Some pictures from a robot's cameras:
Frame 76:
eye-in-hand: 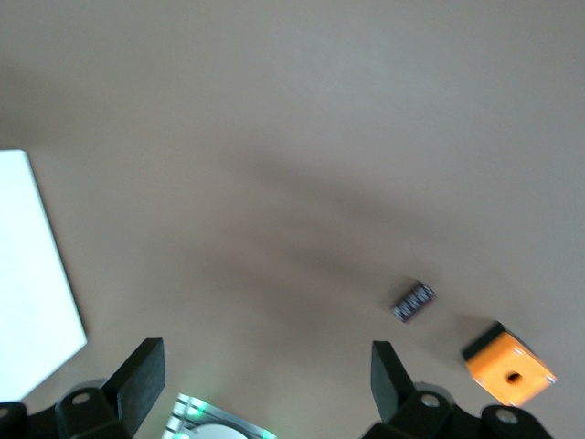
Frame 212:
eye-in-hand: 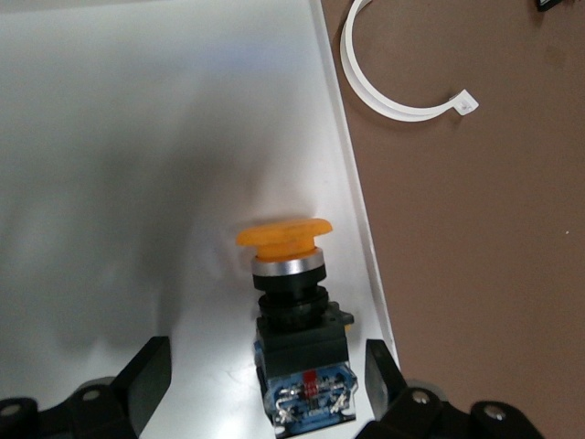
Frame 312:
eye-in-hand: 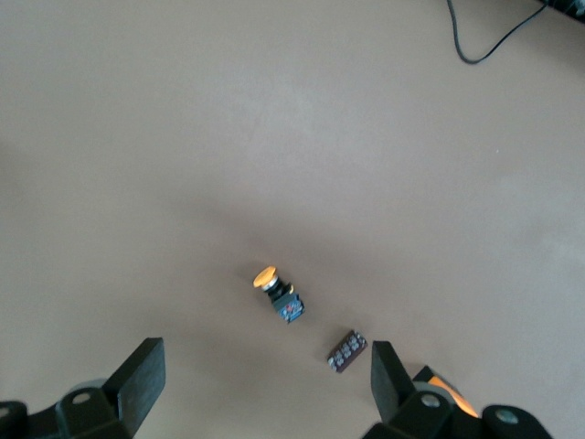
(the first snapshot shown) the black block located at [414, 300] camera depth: 513 millimeters
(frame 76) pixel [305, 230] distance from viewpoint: 532 millimeters
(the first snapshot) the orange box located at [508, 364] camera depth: 478 millimeters
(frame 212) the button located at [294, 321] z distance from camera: 136 millimeters
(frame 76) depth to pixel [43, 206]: 583 millimeters
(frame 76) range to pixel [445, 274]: 520 millimeters
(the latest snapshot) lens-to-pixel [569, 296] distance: 537 millimeters
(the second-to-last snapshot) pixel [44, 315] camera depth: 143 millimeters
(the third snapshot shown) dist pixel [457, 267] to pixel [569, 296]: 182 millimeters
